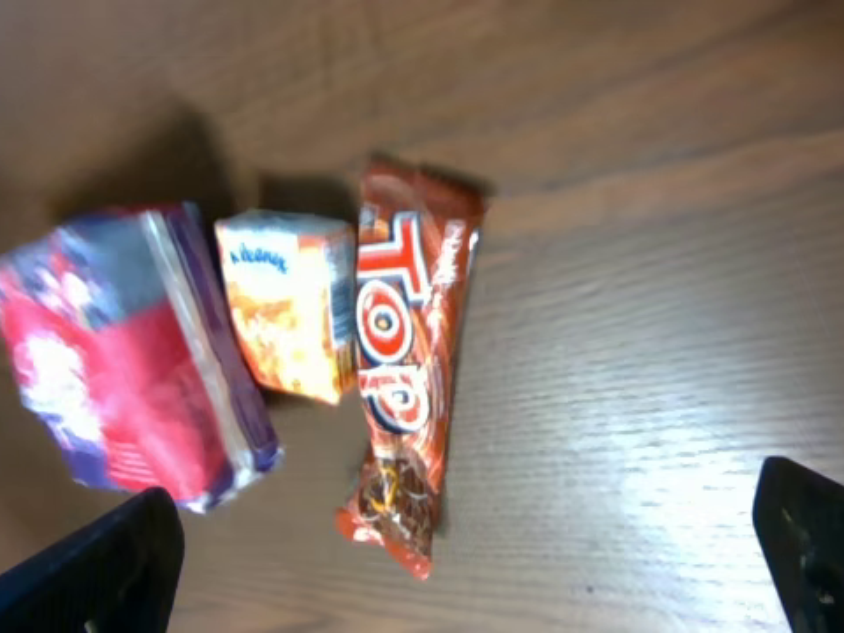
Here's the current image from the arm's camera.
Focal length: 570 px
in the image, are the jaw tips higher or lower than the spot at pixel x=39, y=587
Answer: The jaw tips are higher in the image.
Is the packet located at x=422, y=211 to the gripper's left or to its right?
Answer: Hmm, left.
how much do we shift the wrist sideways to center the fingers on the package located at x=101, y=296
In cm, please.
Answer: About 12.9 centimeters to the left.
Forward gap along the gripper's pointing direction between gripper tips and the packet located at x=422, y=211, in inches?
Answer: Something like 5.4 inches.
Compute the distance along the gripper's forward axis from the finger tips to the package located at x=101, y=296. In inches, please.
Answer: 4.7 inches from the fingertips.
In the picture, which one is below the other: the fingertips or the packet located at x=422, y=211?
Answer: The fingertips appear below the packet located at x=422, y=211 in the picture.
